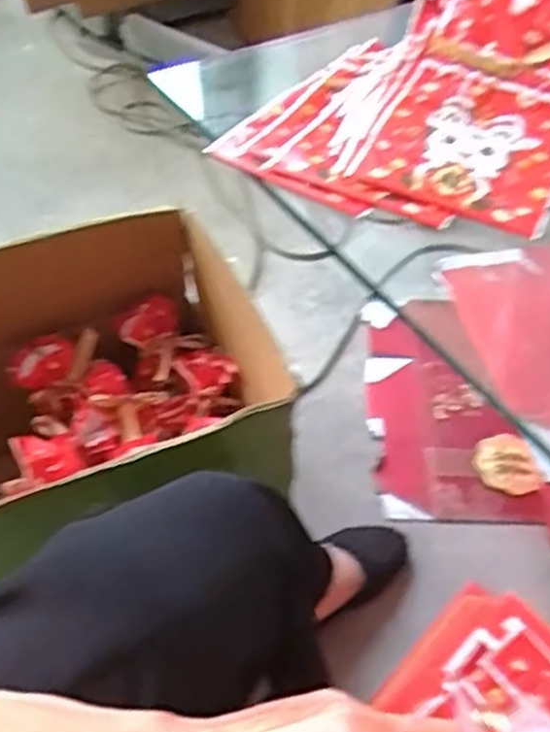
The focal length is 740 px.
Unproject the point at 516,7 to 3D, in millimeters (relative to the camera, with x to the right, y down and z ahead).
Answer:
(213, -317, 635)

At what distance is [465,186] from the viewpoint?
54.7 centimetres

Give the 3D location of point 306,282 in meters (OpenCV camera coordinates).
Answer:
(0.051, -0.136, 1.200)

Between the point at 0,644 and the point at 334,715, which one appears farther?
the point at 0,644

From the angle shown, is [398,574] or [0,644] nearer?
[0,644]

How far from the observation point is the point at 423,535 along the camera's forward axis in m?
0.898

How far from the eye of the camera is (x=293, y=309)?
1150 mm

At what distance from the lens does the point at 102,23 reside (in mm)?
1727

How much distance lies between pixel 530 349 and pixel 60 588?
1.345 meters

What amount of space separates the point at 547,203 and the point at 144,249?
1.470ft

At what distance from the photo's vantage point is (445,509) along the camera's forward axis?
3.043 ft

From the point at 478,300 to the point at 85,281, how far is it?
96.6 centimetres

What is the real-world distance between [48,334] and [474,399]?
1.878 feet

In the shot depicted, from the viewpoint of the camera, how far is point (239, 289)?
788 millimetres

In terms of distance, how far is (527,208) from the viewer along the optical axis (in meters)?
0.530

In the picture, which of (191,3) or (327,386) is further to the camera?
(191,3)

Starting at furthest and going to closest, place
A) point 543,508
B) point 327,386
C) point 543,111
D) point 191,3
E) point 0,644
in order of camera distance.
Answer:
point 191,3
point 327,386
point 543,508
point 543,111
point 0,644

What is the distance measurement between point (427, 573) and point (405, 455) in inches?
6.15

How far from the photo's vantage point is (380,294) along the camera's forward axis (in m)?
1.161

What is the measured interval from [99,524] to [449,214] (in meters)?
0.331

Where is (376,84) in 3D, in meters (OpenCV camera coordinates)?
(0.088, -0.244, 0.630)

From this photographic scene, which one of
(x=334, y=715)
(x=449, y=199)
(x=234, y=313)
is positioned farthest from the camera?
(x=234, y=313)

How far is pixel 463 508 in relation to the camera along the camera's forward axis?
0.927 metres
